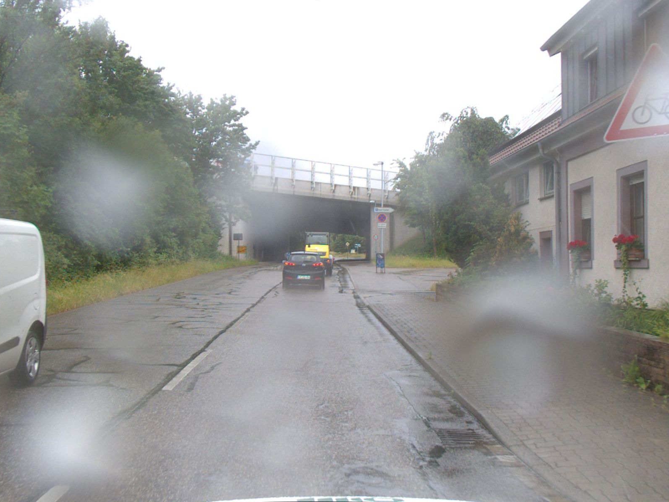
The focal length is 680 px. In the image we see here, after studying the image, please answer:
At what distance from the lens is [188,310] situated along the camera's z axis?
16.3m

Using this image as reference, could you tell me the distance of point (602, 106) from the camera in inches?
224

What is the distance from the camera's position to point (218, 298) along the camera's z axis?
1996 centimetres

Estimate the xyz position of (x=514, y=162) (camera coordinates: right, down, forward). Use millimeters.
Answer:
(5109, -2412, 19340)

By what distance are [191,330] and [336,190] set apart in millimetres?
65090

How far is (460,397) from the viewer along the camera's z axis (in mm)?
7500

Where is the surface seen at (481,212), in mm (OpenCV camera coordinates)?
(4036, -1012, 18674)

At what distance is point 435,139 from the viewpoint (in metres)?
26.9

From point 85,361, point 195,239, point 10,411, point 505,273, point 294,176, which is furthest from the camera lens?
point 294,176

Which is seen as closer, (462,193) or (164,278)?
(462,193)

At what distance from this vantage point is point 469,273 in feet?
58.3

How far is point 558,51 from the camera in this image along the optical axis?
568 cm

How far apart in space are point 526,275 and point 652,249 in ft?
12.2

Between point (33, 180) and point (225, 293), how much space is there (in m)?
6.88

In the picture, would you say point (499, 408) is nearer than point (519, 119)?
No

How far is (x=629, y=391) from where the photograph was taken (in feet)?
22.8

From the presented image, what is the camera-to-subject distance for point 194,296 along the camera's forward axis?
20.6m

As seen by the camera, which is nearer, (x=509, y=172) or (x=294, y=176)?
(x=509, y=172)

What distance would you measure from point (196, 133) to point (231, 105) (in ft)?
13.2

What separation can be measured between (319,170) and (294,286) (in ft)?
164

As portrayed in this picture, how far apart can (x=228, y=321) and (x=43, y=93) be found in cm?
1631

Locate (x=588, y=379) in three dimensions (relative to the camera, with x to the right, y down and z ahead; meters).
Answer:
(2.81, 1.36, 7.59)

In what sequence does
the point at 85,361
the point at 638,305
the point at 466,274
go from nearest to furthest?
the point at 85,361 → the point at 638,305 → the point at 466,274
